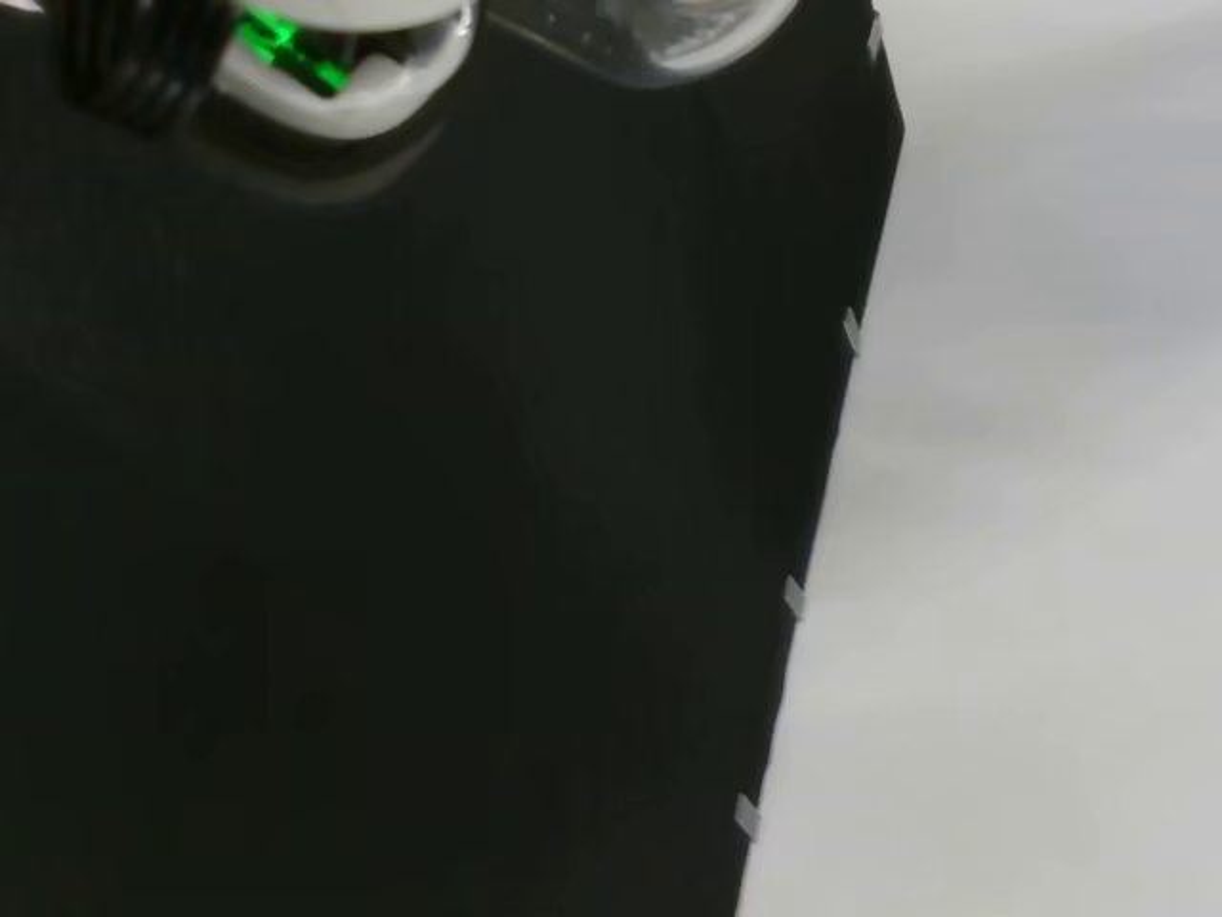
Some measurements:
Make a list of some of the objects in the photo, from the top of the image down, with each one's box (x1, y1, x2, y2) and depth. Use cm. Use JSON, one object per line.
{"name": "gray tape piece", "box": [785, 577, 806, 621], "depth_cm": 90.4}
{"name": "gray tape piece", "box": [735, 795, 762, 841], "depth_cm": 81.8}

